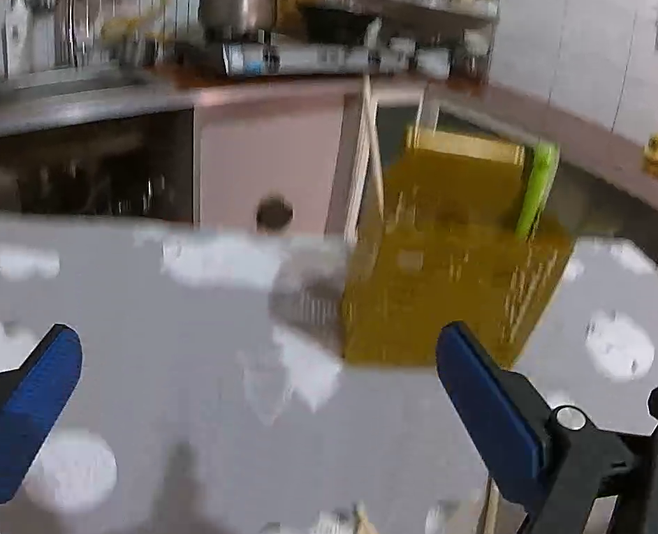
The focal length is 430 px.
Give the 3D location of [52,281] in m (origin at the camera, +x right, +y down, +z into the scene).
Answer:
(-0.244, 0.020, 0.330)

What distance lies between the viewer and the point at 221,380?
0.972ft

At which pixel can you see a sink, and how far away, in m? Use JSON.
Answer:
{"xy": [61, 87], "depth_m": 0.874}

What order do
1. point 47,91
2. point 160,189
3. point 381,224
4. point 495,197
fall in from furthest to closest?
point 160,189 > point 47,91 > point 495,197 > point 381,224

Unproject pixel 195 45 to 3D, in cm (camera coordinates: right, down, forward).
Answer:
(-37.3, -63.9, 108.4)

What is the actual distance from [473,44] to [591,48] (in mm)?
565

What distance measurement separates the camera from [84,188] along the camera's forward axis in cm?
110.2

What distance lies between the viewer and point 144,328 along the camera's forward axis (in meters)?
0.317

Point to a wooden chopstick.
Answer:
(374, 156)

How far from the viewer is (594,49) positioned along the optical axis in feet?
4.552

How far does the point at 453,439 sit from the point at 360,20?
1.394 m

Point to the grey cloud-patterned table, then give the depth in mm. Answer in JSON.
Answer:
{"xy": [117, 356], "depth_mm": 290}

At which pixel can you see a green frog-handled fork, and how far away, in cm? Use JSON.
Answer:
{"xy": [536, 188], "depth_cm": 32.2}

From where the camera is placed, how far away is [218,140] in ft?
3.506

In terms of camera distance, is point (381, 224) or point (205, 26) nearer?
point (381, 224)

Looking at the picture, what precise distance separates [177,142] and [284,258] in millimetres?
775

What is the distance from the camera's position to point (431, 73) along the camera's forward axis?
1573 mm

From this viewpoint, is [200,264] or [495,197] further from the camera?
[200,264]

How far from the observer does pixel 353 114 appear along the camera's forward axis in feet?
4.406

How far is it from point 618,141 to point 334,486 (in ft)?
5.350

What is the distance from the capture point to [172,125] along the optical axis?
102.4cm

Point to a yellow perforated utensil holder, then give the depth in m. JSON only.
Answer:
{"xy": [452, 265], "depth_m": 0.281}
